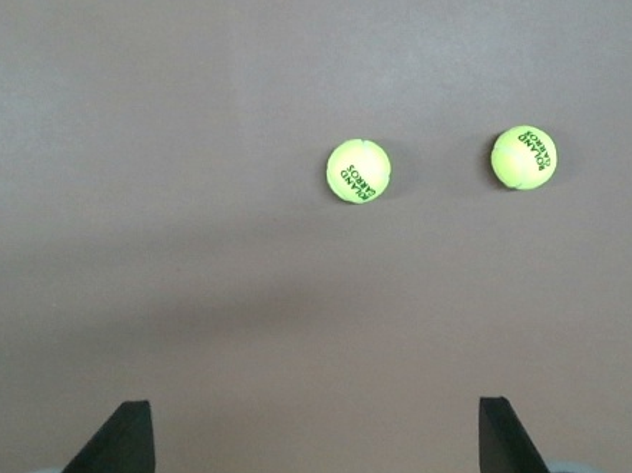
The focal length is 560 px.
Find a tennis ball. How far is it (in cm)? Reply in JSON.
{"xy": [357, 165], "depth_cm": 57.3}
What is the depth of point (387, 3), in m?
0.607
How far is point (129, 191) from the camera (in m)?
0.635
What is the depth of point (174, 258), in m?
0.647
